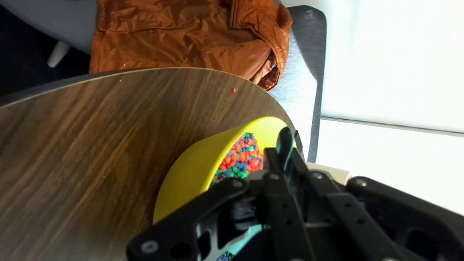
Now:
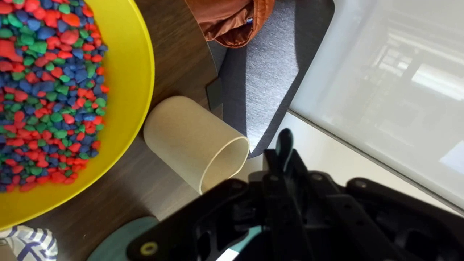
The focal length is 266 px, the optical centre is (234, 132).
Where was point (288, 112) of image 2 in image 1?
[321, 119]
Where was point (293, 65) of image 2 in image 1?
[310, 78]
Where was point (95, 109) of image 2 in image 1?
hidden
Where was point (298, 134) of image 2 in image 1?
[341, 136]
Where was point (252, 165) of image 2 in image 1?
hidden
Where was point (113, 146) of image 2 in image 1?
hidden
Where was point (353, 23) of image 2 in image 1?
[348, 21]
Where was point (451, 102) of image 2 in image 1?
out of view
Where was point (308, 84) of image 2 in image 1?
[330, 88]
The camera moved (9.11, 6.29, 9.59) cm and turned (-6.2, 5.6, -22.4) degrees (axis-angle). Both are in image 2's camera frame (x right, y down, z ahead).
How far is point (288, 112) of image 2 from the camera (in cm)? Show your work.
Match in image 1: (321, 119)
Lens distortion: small
Without the rotation = (321, 119) rotated by (6.2, -5.6, 22.4) degrees = (298, 120)
Parallax in x = 298 − 288 = 10 px
Pixels from centre = 298 − 234 = 64 px
Depth = (focal length × move right − pixels from centre × move ahead) / parallax = (266 × 9.11 − 64 × 9.59) / 10 = (2423.26 − 613.76) / 10 = 1809.5 / 10 = 180.9 cm
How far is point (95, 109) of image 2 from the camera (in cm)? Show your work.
Match in image 1: hidden, so can't triangulate
Depth by eye ≈ 20.4 cm
